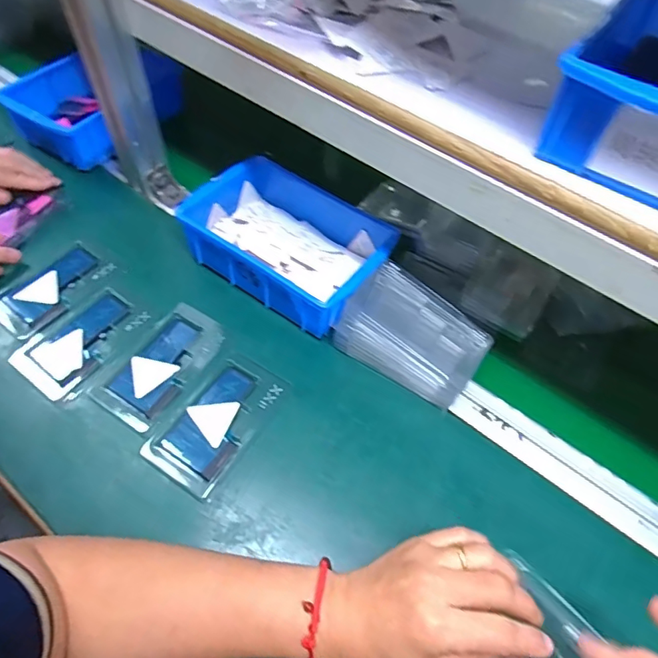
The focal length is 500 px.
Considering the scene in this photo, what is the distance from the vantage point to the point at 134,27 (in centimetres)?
48.3

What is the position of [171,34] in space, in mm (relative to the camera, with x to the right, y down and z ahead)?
(-160, -299, 510)

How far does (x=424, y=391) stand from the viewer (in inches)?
18.29

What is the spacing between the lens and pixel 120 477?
41.7 centimetres

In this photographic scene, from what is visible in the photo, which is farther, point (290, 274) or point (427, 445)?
point (290, 274)

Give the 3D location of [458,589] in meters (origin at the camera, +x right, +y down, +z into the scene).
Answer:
(0.076, 0.153, 0.295)

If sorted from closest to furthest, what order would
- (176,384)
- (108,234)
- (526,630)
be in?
(526,630)
(176,384)
(108,234)

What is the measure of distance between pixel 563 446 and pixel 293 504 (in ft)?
0.824

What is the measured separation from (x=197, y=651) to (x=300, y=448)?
167 mm

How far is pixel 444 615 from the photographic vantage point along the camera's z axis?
286mm

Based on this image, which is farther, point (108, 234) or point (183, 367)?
point (108, 234)

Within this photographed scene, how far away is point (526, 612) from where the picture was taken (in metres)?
0.303

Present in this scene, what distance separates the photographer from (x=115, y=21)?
0.468 metres

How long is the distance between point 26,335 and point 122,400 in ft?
0.404

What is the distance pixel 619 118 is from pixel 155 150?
483 millimetres

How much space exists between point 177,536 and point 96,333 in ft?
0.709

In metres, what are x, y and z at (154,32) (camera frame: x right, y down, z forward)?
(-0.173, -0.295, 0.499)

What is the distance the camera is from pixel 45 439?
43.5cm

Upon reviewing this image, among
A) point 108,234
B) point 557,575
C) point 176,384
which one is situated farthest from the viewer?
point 108,234

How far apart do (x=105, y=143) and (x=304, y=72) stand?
354mm

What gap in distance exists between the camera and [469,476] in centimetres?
43.7

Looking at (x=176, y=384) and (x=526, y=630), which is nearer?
(x=526, y=630)

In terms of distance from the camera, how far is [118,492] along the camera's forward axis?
41.1 cm
